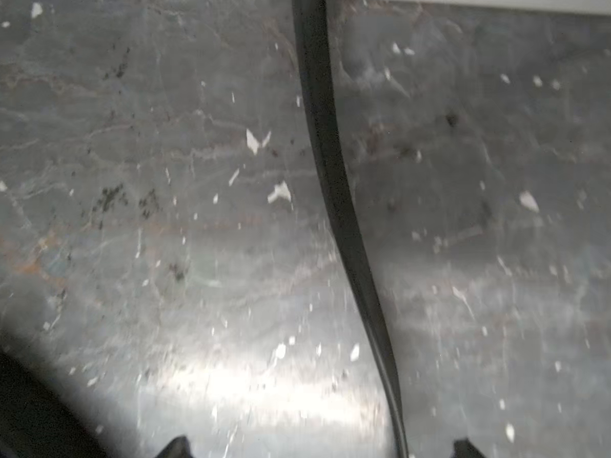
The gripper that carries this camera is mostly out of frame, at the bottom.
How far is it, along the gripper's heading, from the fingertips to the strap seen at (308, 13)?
4.3in.

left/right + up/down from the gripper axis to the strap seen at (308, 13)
0.4in left, 4.3in up.

